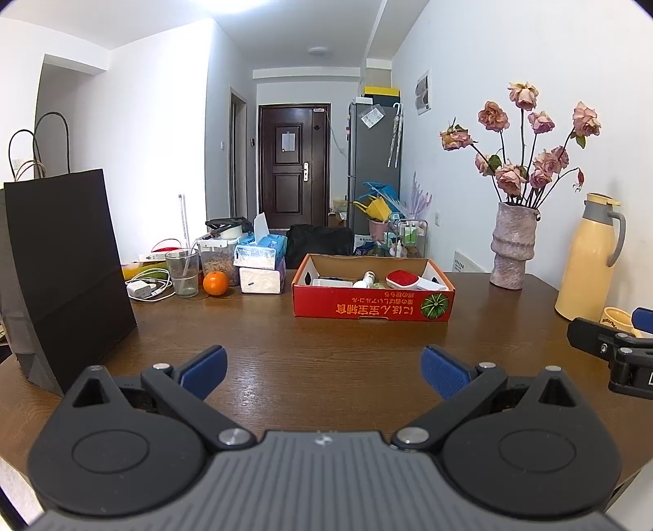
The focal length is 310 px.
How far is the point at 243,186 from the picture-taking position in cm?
411.5

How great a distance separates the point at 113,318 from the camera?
0.47m

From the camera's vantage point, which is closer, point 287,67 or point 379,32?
point 379,32

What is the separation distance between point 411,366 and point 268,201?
4.78 metres

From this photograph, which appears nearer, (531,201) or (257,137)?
(531,201)

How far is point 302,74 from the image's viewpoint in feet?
13.12

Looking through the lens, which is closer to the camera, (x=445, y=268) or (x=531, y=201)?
(x=531, y=201)

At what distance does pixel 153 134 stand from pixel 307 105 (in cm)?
269.4

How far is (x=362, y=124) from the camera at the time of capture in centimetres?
297.3

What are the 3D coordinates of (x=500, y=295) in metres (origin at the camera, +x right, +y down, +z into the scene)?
(0.467, 0.062, 0.720)

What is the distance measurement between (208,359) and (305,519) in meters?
0.09

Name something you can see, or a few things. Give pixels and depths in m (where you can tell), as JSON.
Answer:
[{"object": "brown table", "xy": [326, 339], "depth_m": 0.538}, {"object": "shallow red cardboard box", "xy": [374, 304], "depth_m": 0.595}, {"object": "small white bottle", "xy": [364, 281]}, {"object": "tall black paper bag", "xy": [65, 270], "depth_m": 0.350}, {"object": "red-and-white brush", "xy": [405, 280], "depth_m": 0.741}]

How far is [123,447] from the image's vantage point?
0.151 feet

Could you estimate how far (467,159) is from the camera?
155.2 cm

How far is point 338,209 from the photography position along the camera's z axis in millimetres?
4750

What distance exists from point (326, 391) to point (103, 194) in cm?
52.0

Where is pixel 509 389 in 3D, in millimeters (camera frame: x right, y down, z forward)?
(59, 38, 80)

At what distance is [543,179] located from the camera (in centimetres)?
57.7
